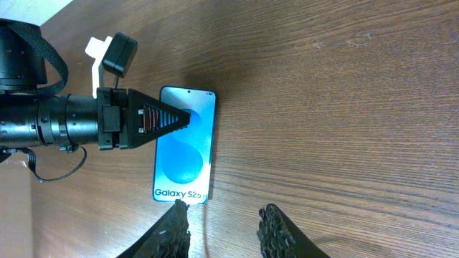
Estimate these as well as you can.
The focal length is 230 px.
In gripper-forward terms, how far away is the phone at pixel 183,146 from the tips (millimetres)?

208 mm.

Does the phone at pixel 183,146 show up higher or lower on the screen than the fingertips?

Higher.

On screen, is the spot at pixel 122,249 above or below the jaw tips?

Below.

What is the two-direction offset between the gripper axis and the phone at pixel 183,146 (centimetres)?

Left: 6.1 cm, down: 8.5 cm.

